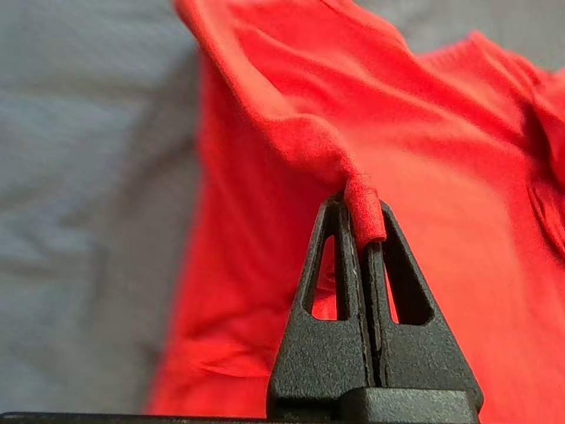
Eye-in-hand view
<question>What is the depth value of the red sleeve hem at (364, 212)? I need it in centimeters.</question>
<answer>10.3 cm</answer>
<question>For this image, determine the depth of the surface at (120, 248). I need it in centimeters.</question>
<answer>18.2 cm</answer>
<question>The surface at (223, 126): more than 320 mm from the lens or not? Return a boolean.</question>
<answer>false</answer>
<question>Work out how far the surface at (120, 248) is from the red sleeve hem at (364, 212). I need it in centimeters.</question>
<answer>12.5 cm</answer>
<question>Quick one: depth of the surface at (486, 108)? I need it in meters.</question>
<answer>0.275 m</answer>
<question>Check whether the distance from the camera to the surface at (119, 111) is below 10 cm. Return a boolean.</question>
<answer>false</answer>
